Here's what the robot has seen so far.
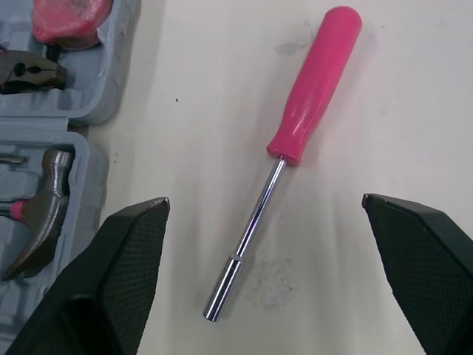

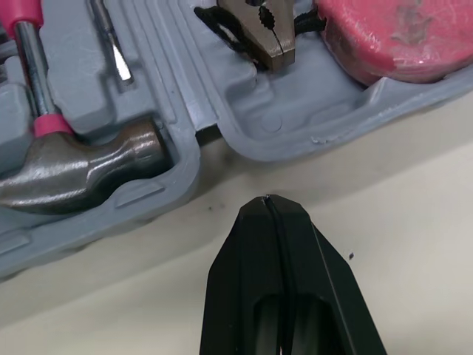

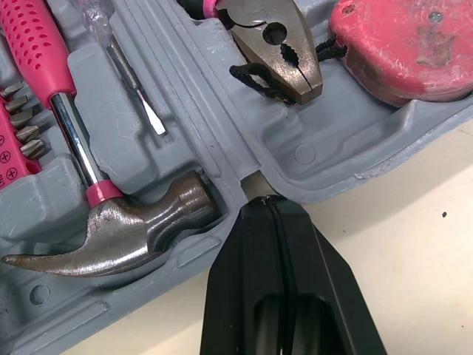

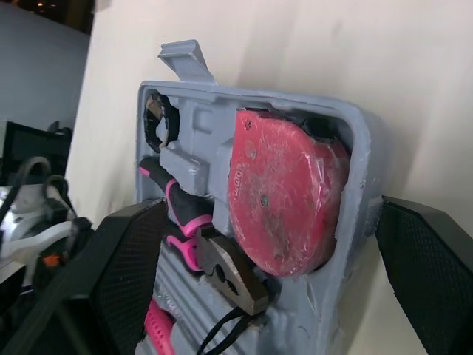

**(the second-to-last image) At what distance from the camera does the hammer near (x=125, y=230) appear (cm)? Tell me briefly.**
The camera is 10.3 centimeters from the hammer near (x=125, y=230).

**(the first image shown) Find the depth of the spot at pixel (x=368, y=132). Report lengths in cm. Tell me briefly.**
It's about 15.4 centimeters away.

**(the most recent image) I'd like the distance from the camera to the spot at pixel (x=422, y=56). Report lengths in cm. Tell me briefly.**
Somewhere near 10.5 centimeters.

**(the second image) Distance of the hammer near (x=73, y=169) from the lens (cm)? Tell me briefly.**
I'd say 9.5 centimeters.

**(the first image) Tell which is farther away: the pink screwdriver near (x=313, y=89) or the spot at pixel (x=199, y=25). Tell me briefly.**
The spot at pixel (x=199, y=25) is the more distant one.

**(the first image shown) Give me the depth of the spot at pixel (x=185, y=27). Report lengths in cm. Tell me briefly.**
Looks like 19.3 centimeters.

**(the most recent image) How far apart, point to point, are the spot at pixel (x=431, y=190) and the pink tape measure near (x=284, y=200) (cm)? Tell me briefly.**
Around 4.9 centimeters, point to point.

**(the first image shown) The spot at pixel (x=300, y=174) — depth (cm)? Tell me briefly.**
Looks like 15.7 centimeters.

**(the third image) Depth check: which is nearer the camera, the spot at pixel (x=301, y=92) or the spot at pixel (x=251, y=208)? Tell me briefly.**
The spot at pixel (x=251, y=208), I think.

